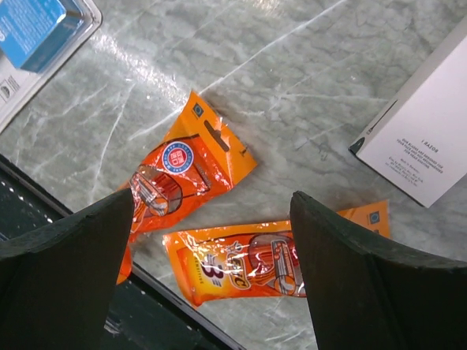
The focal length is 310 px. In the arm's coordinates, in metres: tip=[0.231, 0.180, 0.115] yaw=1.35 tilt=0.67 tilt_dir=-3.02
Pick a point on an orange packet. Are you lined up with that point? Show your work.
Orange packet: at (238, 261)
Where the gripper would land if lowered vertically: (243, 157)
Offset right in the picture ≈ -0.004 m
Offset up in the picture ≈ -0.091 m
Picture right, in the arm's axes = (cos(yaw), sin(yaw)) = (cos(1.35), sin(1.35)) = (0.219, 0.976)
Picture up, in the arm's axes = (-sin(yaw), cos(yaw)) = (-0.976, 0.219)
Move = offset right * picture right + offset up * picture up = -0.004 * (0.219, 0.976) + (-0.091) * (-0.976, 0.219) = (0.088, -0.024) m
Target = tip + move = (0.231, 0.180) + (0.088, -0.024) = (0.319, 0.156) m
Distance to move = sqrt(0.088^2 + (-0.024)^2) = 0.091 m
Lined up (within 0.02 m)? 0.091 >= 0.02, so no
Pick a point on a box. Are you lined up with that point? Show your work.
Box: at (413, 143)
Where the gripper would land if lowered vertically: (243, 157)
Offset right in the picture ≈ 0.106 m
Offset up in the picture ≈ 0.019 m
Picture right, in the arm's axes = (cos(yaw), sin(yaw)) = (cos(1.35), sin(1.35)) = (0.219, 0.976)
Picture up, in the arm's axes = (-sin(yaw), cos(yaw)) = (-0.976, 0.219)
Move = offset right * picture right + offset up * picture up = 0.106 * (0.219, 0.976) + 0.019 * (-0.976, 0.219) = (0.005, 0.108) m
Target = tip + move = (0.231, 0.180) + (0.005, 0.108) = (0.236, 0.288) m
Distance to move = sqrt(0.005^2 + 0.108^2) = 0.108 m
Lined up (within 0.02 m)? 0.108 >= 0.02, so no
